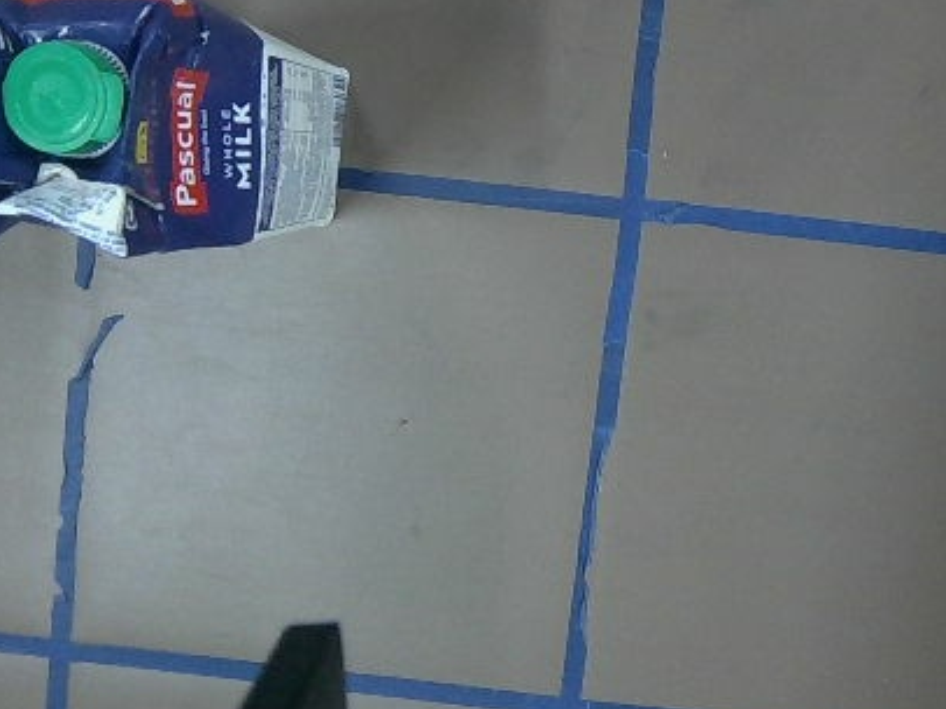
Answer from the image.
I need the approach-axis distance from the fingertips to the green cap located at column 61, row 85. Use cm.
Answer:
14.1 cm
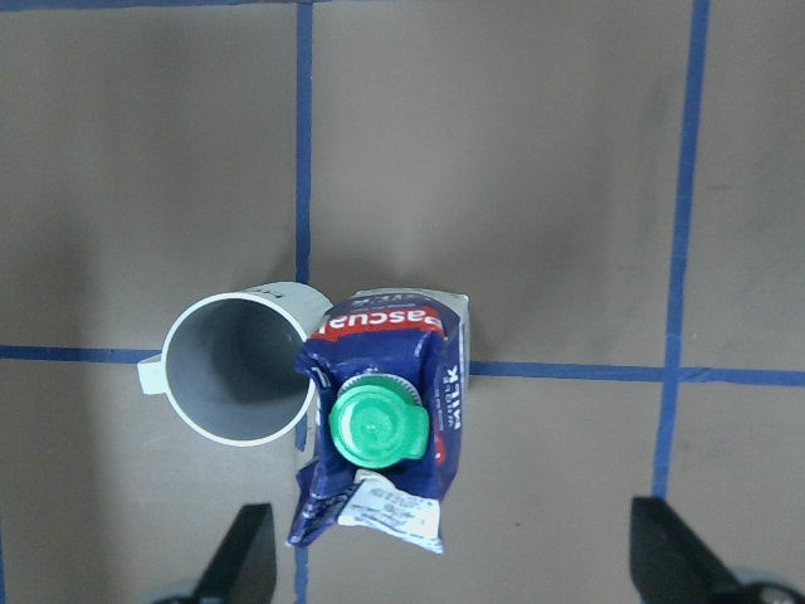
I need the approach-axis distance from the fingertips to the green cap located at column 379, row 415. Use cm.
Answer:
3.7 cm
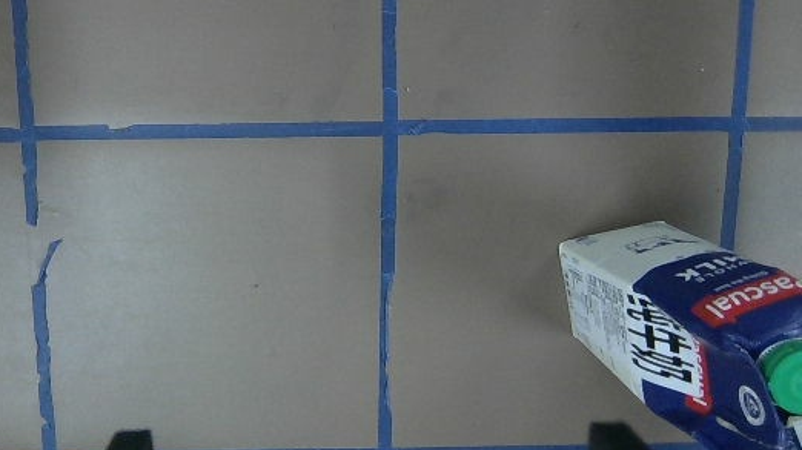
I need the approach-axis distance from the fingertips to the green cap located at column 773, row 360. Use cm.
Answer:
15.5 cm
